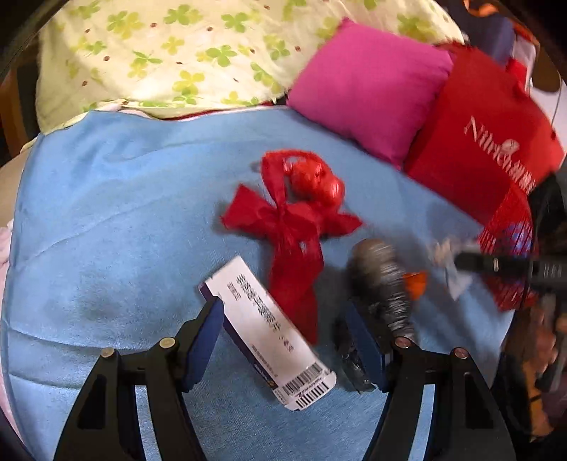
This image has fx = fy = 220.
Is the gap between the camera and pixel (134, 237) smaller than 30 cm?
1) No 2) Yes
2
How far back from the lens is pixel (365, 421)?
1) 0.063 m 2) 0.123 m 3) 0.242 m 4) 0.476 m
2
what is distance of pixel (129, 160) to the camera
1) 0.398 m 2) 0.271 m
2
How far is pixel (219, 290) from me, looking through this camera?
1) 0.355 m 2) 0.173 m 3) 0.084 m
2
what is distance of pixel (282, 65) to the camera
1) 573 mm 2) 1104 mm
1
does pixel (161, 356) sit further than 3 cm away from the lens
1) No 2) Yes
2
